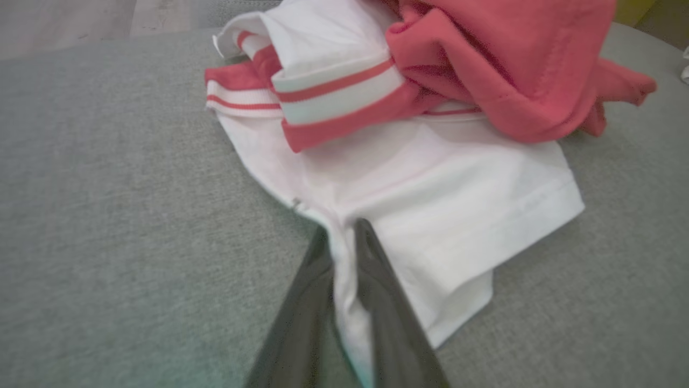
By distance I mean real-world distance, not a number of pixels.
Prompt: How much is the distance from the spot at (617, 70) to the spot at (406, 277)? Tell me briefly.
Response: Roughly 13.7 cm.

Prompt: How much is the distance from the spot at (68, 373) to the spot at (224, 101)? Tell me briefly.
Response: Roughly 11.1 cm.

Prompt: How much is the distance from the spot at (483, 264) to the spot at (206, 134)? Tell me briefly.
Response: Roughly 12.6 cm.

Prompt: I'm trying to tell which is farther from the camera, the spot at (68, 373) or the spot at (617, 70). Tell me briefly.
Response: The spot at (617, 70), it's more distant.

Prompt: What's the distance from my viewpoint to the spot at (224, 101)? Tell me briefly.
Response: The depth is 12.2 cm.

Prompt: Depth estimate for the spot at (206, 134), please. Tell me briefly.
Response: It's roughly 12.0 cm from the lens.

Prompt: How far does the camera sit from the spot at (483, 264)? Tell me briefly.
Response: Maybe 9.0 cm.

